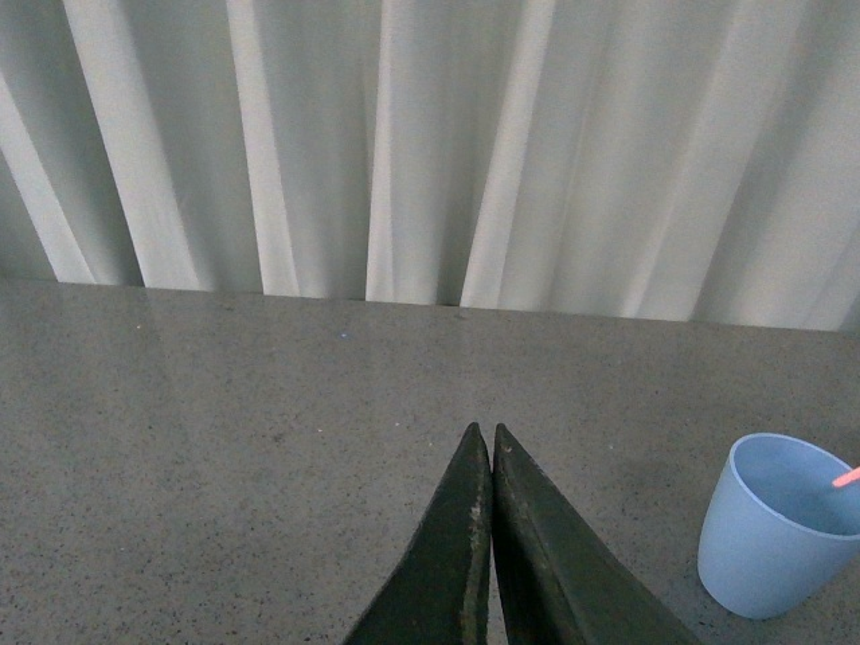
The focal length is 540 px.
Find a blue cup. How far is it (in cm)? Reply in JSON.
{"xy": [773, 539], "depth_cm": 29.2}
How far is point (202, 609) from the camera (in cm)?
33.8
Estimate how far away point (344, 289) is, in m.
0.69
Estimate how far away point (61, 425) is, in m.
0.48
